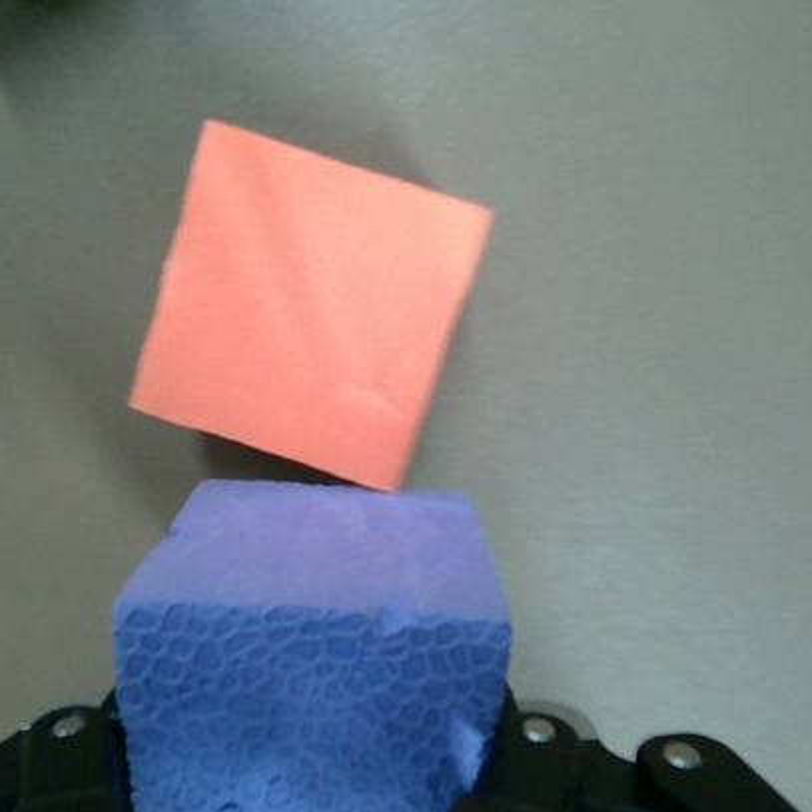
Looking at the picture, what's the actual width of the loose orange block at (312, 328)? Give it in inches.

2.4 in.

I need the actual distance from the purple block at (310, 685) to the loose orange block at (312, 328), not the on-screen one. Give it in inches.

2.8 in.

